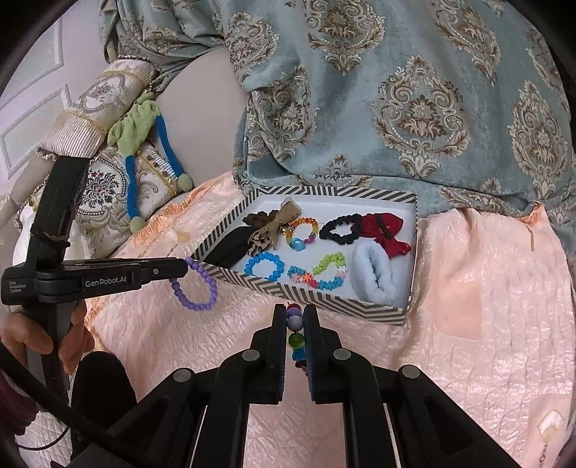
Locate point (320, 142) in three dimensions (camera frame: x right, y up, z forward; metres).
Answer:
(0.067, 0.253, 0.448)

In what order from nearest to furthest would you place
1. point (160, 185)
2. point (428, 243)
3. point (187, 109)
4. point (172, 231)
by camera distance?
point (428, 243)
point (172, 231)
point (187, 109)
point (160, 185)

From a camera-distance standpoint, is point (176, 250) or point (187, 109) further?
point (187, 109)

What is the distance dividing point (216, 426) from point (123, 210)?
2.719ft

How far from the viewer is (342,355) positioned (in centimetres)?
7.2

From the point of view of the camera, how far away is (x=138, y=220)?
59.7cm

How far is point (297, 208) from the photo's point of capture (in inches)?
15.67

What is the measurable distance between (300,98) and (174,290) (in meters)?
0.497

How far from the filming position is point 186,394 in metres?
0.052

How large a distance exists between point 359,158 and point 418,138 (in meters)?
0.132

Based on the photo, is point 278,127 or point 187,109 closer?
point 278,127

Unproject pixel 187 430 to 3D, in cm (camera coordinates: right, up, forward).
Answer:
(-3.0, -5.0, 4.3)

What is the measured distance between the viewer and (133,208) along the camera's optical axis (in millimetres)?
625

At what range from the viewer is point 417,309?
0.197 meters

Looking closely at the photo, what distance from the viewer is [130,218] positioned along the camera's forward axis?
625 millimetres

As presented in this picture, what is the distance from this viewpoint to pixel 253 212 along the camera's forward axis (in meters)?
0.464

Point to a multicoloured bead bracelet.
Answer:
(294, 324)

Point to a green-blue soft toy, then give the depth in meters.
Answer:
(134, 127), 0.628 meters

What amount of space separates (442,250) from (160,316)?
17.13 inches
